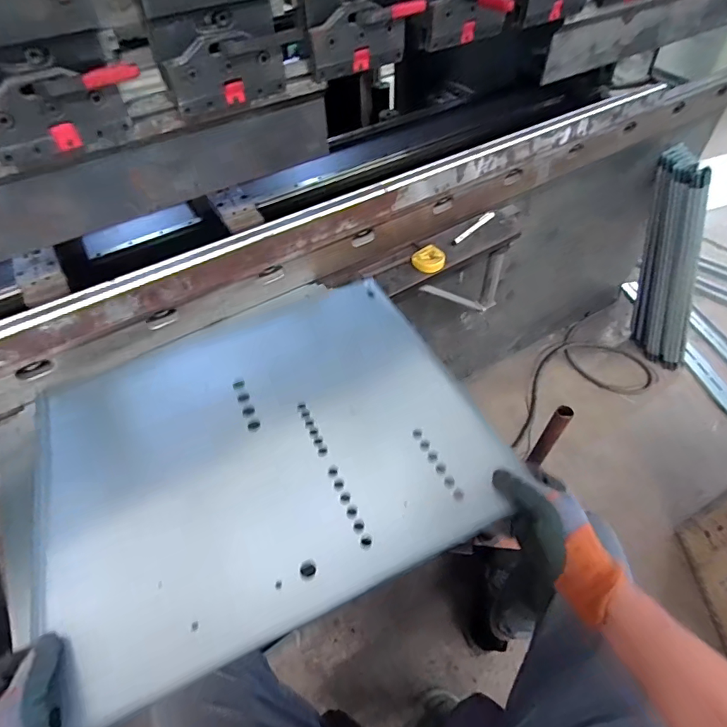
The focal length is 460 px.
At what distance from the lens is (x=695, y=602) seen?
119.7 centimetres

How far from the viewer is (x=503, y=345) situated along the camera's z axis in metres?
1.608

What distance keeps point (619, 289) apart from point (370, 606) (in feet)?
5.669

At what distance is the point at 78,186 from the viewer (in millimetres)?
598

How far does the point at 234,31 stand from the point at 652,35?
1032 mm

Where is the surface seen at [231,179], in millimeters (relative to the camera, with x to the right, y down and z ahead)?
(-207, -289, 715)

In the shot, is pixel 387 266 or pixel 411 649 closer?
pixel 387 266

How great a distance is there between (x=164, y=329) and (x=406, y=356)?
1.412ft

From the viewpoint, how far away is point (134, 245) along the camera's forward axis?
0.903m

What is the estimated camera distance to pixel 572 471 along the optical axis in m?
1.402

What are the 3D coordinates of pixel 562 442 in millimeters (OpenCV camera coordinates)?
(624, 247, 1432)

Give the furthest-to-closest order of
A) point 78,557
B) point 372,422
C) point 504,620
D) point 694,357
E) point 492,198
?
1. point 694,357
2. point 492,198
3. point 504,620
4. point 372,422
5. point 78,557

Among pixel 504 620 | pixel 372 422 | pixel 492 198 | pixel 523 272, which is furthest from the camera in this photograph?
pixel 523 272

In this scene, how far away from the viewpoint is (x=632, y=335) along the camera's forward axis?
6.020ft

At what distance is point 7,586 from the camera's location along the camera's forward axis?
0.563 meters

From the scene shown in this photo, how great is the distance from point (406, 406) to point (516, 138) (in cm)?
71.2

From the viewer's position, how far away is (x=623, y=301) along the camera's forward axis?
2.043 meters

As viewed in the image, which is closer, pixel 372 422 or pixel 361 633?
pixel 372 422

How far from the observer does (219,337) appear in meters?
0.820

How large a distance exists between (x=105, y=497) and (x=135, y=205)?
401 millimetres

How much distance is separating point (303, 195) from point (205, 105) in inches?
16.44

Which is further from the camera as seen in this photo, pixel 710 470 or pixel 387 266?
pixel 710 470

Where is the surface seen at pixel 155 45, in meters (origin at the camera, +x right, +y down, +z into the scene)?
(-0.245, -0.374, 0.538)
